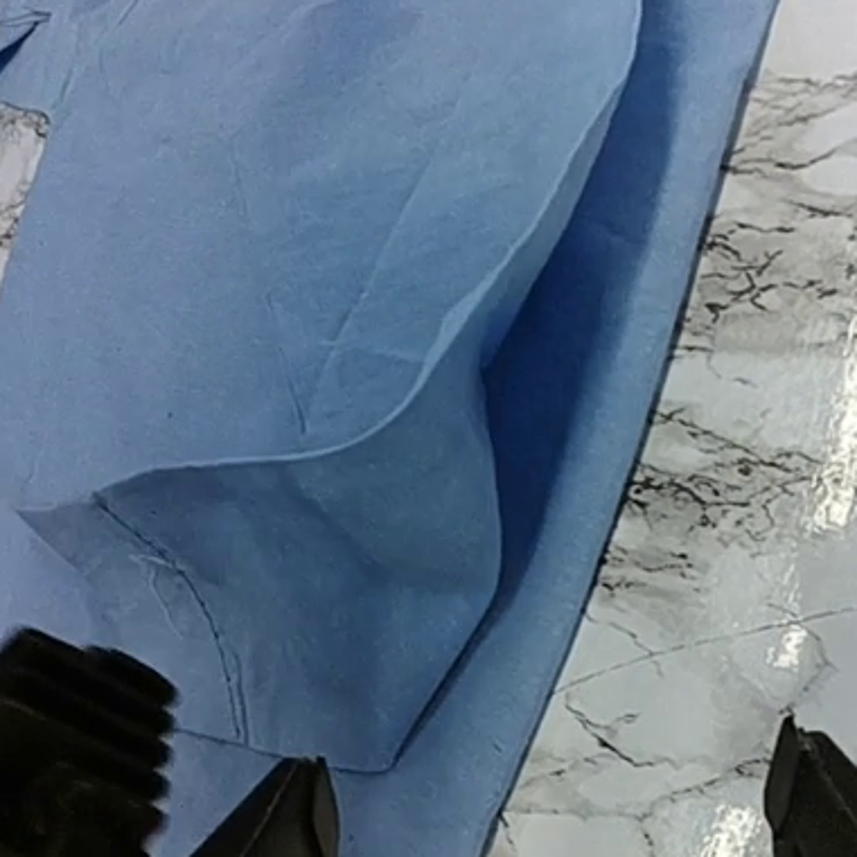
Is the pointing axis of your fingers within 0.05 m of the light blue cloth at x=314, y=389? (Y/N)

N.

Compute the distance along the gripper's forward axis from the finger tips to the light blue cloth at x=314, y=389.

15.9 cm.

